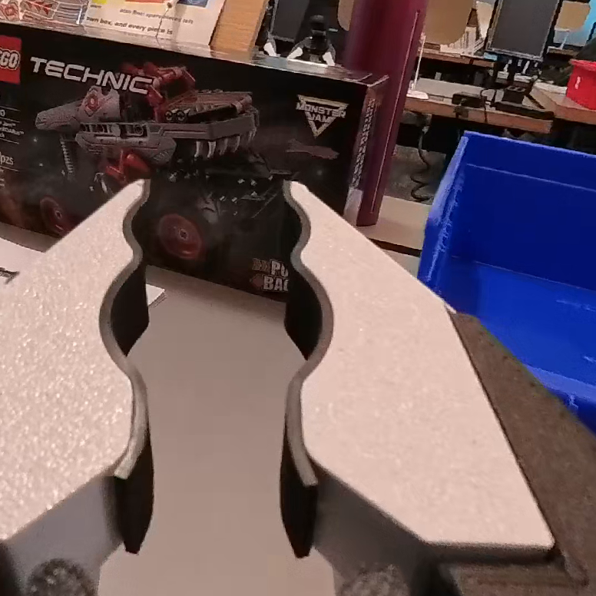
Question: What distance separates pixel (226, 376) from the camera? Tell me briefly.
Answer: The range from the camera to pixel (226, 376) is 309 millimeters.

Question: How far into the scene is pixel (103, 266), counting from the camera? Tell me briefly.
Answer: The estimated depth of pixel (103, 266) from the camera is 99 millimeters.

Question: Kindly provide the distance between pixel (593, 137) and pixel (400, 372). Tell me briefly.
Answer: distance from pixel (593, 137) to pixel (400, 372) is roughly 1853 millimeters

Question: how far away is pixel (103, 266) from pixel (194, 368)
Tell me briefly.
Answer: Pixel (194, 368) and pixel (103, 266) are 215 millimeters apart.

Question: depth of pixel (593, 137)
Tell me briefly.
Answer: Pixel (593, 137) appears at a camera distance of 1722 millimeters.

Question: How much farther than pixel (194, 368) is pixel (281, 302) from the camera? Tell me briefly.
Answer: How much farther pixel (281, 302) is than pixel (194, 368) from the camera: 87 millimeters.

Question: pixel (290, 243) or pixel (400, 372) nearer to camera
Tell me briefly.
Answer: The nearer to the camera, of pixel (290, 243) and pixel (400, 372), is pixel (400, 372).

